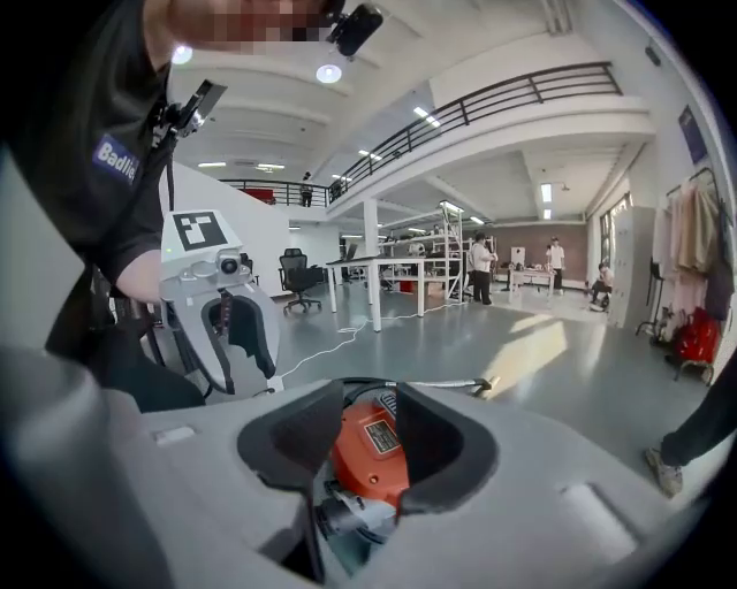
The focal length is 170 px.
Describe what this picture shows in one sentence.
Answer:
A fisheye view from a gripper shows its dark-padded jaws around an orange tool, with a person holding another gripper on the left and a large open workspace with people and tables behind.
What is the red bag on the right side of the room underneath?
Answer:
The hanging clothes
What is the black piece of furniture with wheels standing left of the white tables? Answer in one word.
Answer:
Chair
Need depth of the surface at (463, 185) from the camera. A rough figure will do.
Answer:
12 ft, roughly.
